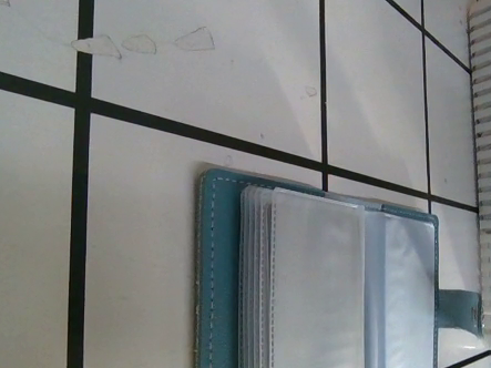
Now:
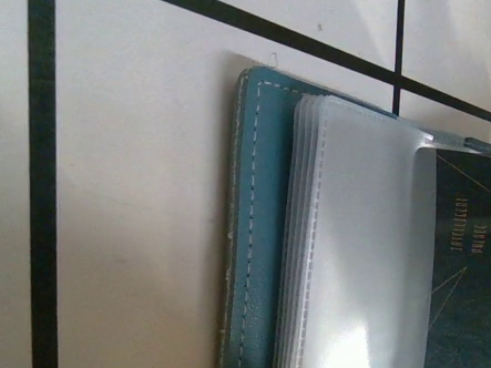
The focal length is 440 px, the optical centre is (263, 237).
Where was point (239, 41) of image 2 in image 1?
[205, 150]
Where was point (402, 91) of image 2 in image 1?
[329, 175]
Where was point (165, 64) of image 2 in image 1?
[155, 168]
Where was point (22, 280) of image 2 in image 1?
[62, 309]
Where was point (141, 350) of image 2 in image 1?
[138, 363]
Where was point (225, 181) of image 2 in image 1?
[196, 243]
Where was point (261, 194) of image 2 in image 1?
[221, 252]
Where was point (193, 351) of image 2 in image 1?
[175, 367]
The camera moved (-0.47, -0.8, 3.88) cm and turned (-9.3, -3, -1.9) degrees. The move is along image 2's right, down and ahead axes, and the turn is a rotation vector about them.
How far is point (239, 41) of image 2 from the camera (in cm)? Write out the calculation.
Match in image 1: (205, 150)
Lens distortion: small
With the camera's turn undone = (205, 150) rotated by (9.3, 3, 1.9) degrees = (230, 72)
Shift in y = 72 - 41 = 31 px
Pixels from centre = 72 - 237 = -165 px
Depth = (focal length * move down - pixels from centre * move ahead) / shift = (440 * (-0.8) - (-165) * 3.88) / 31 = (-352 - (-640.2)) / 31 = 288.2 / 31 = 9.3 cm
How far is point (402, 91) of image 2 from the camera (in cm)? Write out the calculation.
Match in image 1: (329, 175)
Lens distortion: small
With the camera's turn undone = (329, 175) rotated by (9.3, 3, 1.9) degrees = (359, 102)
Shift in x = 359 - 402 = -43 px
Pixels from centre = 359 - 263 = 96 px
Depth = (focal length * move right - pixels from centre * move ahead) / shift = (440 * (-0.47) - 96 * 3.88) / (-43) = (-206.8 - 372.48) / (-43) = -579.28 / (-43) = 13.5 cm
